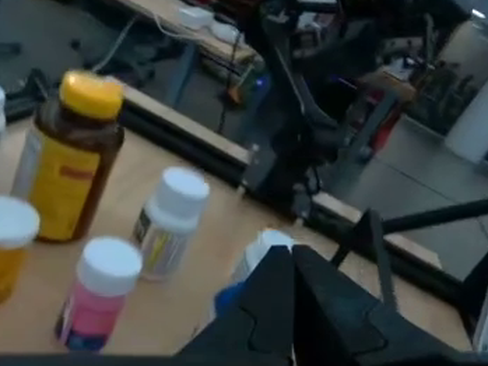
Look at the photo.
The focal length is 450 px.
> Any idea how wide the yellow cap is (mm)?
47 mm
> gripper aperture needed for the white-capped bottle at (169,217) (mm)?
47 mm
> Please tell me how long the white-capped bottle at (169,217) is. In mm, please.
103 mm
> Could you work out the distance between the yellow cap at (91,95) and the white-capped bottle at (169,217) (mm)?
114 mm
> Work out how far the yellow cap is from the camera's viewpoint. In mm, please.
348 mm
